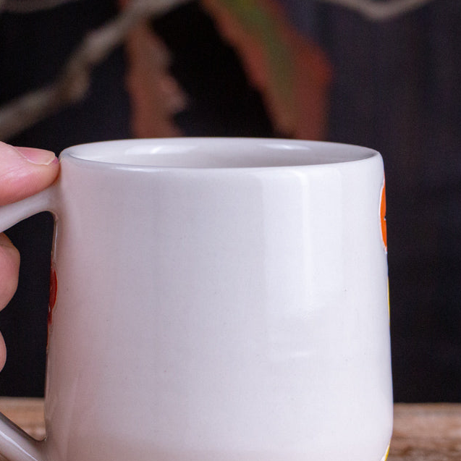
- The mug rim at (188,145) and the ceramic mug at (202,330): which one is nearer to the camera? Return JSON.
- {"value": "ceramic mug"}
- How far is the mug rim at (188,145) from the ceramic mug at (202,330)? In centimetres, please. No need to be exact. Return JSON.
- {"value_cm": 7}
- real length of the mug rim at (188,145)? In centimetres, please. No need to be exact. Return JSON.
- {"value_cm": 8}
